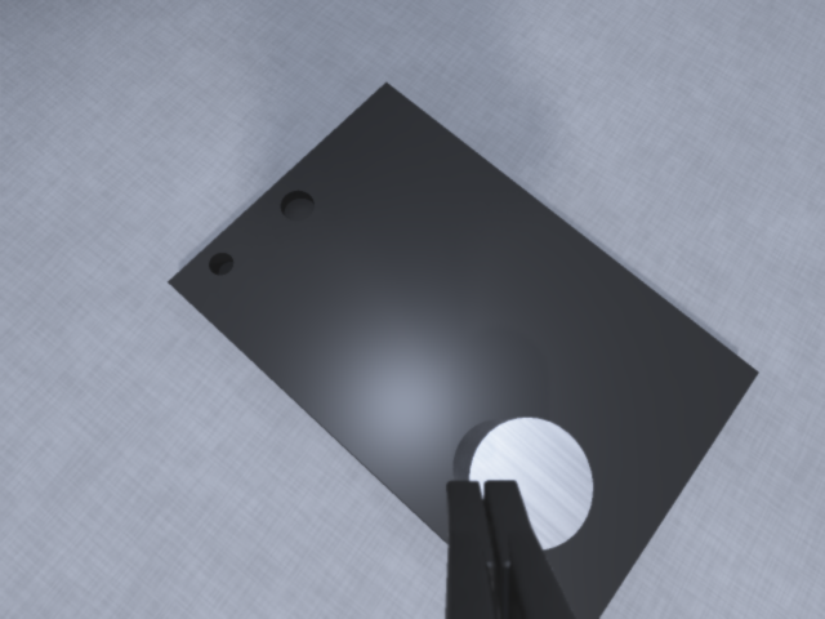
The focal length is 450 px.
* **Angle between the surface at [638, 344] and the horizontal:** 0°
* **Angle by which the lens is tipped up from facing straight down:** 15°
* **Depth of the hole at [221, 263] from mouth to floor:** 1 cm
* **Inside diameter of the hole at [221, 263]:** 1 cm
